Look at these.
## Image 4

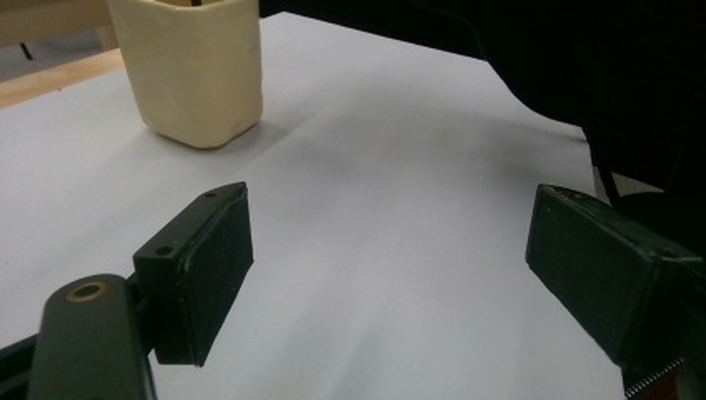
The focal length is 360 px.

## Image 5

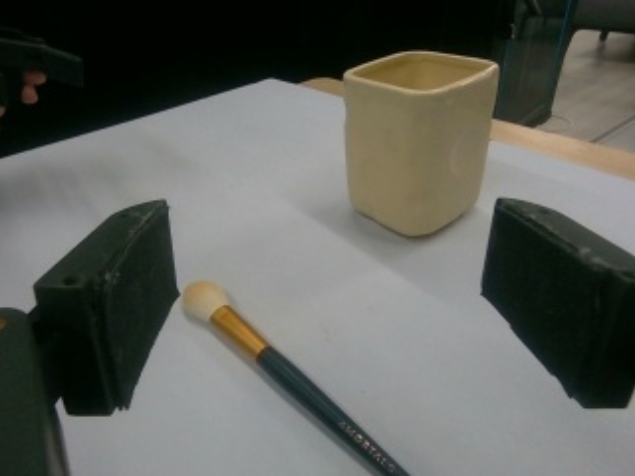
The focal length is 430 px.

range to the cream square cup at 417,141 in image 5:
271 millimetres
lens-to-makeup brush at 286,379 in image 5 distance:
218 millimetres
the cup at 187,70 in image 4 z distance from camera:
250 millimetres
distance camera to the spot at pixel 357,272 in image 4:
223 millimetres
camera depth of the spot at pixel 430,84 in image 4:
446 millimetres
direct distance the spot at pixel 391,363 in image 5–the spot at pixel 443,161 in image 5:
135 millimetres
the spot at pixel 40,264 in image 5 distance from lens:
333 millimetres
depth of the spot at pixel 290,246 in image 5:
327 millimetres
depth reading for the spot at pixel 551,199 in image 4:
92 millimetres
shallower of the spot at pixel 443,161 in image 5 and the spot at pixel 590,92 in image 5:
the spot at pixel 443,161 in image 5
